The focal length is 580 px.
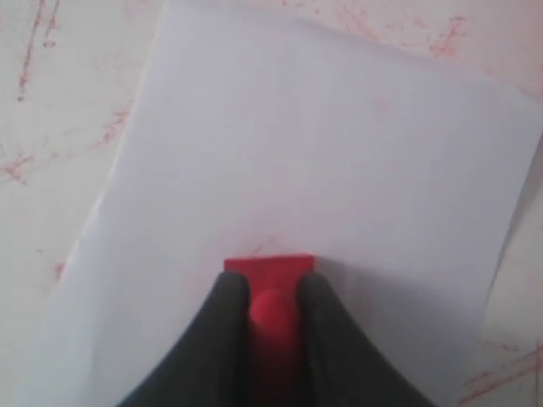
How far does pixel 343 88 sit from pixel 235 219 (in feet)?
0.149

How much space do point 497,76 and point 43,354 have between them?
0.458 ft

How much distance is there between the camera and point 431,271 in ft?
0.491

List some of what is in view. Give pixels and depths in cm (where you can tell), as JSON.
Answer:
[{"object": "white paper", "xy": [331, 147], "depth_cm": 15.3}, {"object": "small red stamp", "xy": [270, 289]}]

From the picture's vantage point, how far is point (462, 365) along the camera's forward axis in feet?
0.485

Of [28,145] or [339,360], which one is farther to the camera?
[28,145]

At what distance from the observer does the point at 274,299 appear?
0.108 meters

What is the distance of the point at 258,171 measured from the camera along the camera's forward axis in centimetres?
15.3

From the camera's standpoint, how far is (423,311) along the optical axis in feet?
0.489

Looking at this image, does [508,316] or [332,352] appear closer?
[332,352]

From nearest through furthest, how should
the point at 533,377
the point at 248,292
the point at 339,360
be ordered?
1. the point at 339,360
2. the point at 248,292
3. the point at 533,377

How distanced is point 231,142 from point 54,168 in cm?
4.8

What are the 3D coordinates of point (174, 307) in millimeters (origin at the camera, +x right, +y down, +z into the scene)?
(-25, 27, 152)

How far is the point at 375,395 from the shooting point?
0.080 m

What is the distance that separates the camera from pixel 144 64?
0.515 feet

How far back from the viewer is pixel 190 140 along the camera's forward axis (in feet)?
0.508

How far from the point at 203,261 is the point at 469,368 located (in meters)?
0.073

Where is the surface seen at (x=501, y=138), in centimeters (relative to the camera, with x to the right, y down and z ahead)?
(6.0, -1.7, 15.2)
